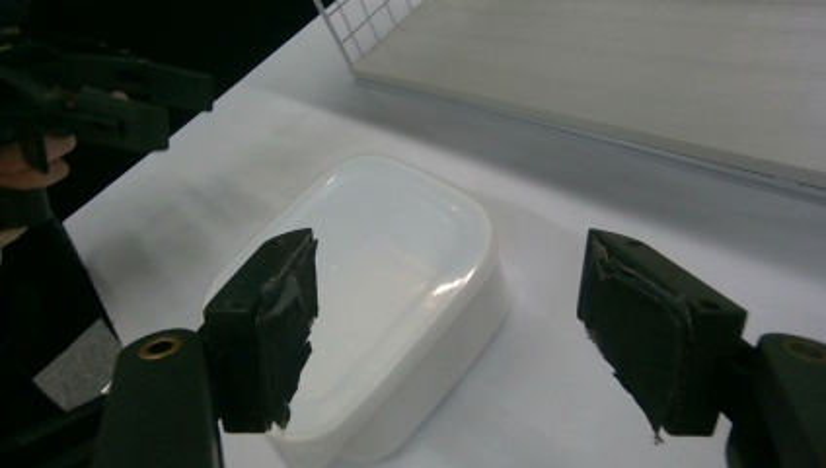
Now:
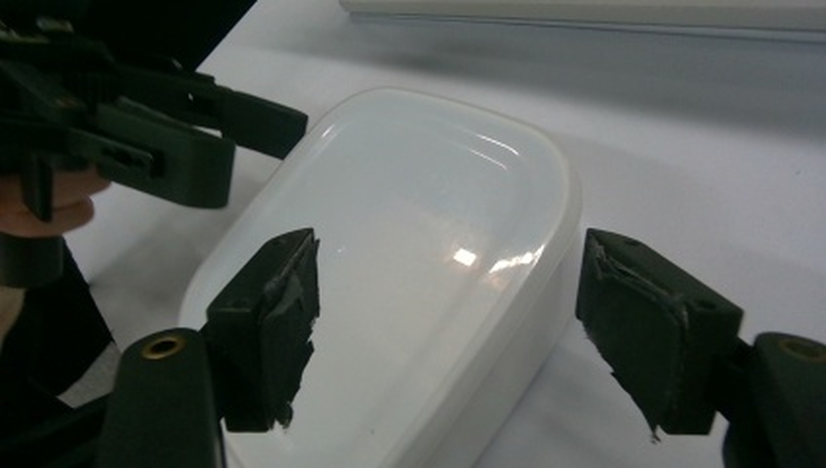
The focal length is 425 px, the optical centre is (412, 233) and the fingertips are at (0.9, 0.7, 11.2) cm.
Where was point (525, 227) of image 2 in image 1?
[459, 262]
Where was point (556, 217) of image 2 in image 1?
[479, 257]
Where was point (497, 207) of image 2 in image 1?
[443, 248]
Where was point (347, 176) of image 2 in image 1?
[343, 216]
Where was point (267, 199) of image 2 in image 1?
[278, 226]
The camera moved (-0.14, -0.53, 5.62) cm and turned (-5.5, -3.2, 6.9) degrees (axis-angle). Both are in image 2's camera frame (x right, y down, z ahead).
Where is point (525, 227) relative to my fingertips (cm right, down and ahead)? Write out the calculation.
Same point in image 1: (459, 262)
Lens distortion: small
Corrected for the turn = (459, 262) rotated by (5.5, 3.2, -6.9) degrees = (484, 214)
Shift in x = 484 - 525 = -41 px
Pixels from centre = 484 - 412 = 72 px
Depth = (focal length * move right - pixels from centre * move ahead) / shift = (425 * (-0.14) - 72 * 5.62) / (-41) = (-59.5 - 404.64) / (-41) = -464.14 / (-41) = 11.3 cm
Right of the camera = (x - centre x) * depth / focal length = (525 - 412) * 11.3 / 425 = 3.0 cm
Down from the camera = (y - centre y) * depth / focal length = (227 - 233) * 11.3 / 425 = -0.2 cm
Offset = (right, down, depth) - fingertips = (3.0, -0.2, 11.3) - (0.9, 0.7, 11.2) = (2.1, -0.9, 0.1) cm
If I closed now, would that point be between the fingertips? maybe
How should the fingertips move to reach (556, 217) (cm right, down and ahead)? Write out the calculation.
Same point in image 1: (479, 257)
Lens distortion: small
Corrected for the turn = (479, 257) rotated by (5.5, 3.2, -6.9) degrees = (504, 207)
Shift in x = 504 - 556 = -52 px
Pixels from centre = 504 - 412 = 92 px
Depth = (focal length * move right - pixels from centre * move ahead) / shift = (425 * (-0.14) - 92 * 5.62) / (-52) = (-59.5 - 517.04) / (-52) = -576.54 / (-52) = 11.1 cm
Right of the camera = (x - centre x) * depth / focal length = (556 - 412) * 11.1 / 425 = 3.8 cm
Down from the camera = (y - centre y) * depth / focal length = (217 - 233) * 11.1 / 425 = -0.4 cm
Offset = (right, down, depth) - fingertips = (3.8, -0.4, 11.1) - (0.9, 0.7, 11.2) = (2.9, -1.1, -0.1) cm
If I closed now, would that point be between the fingertips? maybe
